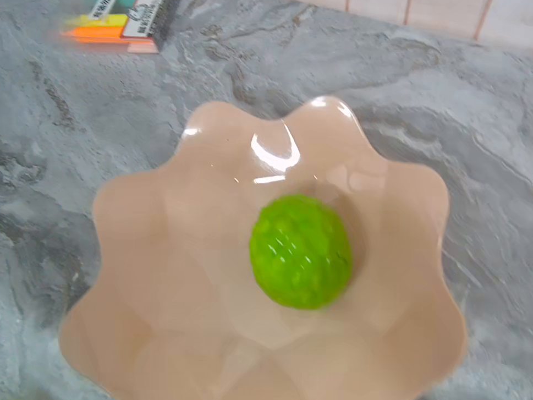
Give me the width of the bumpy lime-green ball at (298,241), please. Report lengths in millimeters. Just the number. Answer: 65
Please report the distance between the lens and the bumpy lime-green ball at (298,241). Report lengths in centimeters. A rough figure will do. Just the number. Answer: 23
